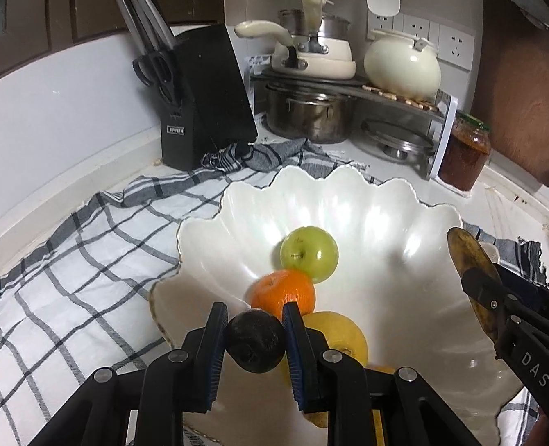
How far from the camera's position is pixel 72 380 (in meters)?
0.127

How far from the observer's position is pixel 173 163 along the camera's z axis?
1.259 ft

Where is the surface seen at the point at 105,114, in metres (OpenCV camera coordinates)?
(-0.258, -0.179, 0.304)

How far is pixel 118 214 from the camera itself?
0.951 feet

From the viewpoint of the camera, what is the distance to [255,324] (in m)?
0.099

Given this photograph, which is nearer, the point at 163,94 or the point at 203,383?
the point at 203,383

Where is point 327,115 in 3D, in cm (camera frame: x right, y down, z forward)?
(10.3, -20.7, 44.7)

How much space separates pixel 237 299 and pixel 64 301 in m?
0.187

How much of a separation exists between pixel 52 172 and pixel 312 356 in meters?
0.407

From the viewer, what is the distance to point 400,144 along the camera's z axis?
404 millimetres

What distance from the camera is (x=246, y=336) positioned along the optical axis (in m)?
0.096

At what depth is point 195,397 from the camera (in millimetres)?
56

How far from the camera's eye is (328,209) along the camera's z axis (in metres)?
0.252

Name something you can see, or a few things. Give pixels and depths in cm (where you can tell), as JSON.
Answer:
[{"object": "black knife block", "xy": [204, 102], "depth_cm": 32.6}, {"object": "jar", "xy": [466, 151]}, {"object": "scalloped white bowl", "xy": [401, 221], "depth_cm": 24.3}, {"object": "small dark round fruit", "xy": [255, 346], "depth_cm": 9.5}, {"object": "checked cloth", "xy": [53, 278], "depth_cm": 19.9}, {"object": "cream pot", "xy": [403, 65], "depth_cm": 33.9}]

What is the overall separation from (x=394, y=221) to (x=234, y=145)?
0.247 m

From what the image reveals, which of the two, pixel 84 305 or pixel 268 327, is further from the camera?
pixel 84 305

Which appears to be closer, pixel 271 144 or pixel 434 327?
pixel 434 327
